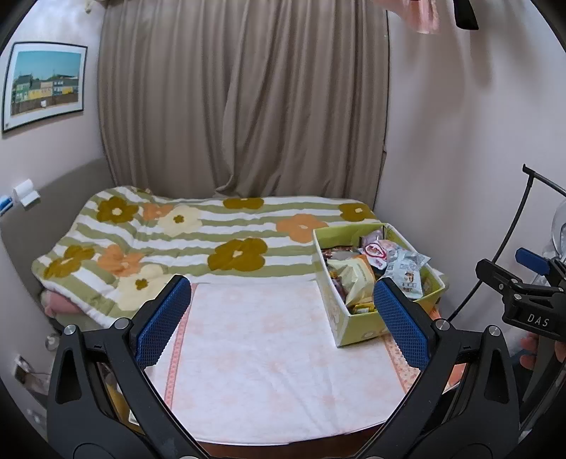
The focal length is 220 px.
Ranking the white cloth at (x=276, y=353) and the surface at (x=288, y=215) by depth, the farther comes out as the surface at (x=288, y=215).
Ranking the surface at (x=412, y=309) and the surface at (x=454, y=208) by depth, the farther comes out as the surface at (x=454, y=208).
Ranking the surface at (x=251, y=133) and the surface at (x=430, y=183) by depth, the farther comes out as the surface at (x=251, y=133).
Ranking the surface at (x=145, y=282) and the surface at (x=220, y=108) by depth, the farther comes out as the surface at (x=220, y=108).
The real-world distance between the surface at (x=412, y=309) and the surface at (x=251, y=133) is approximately 57.7 inches.
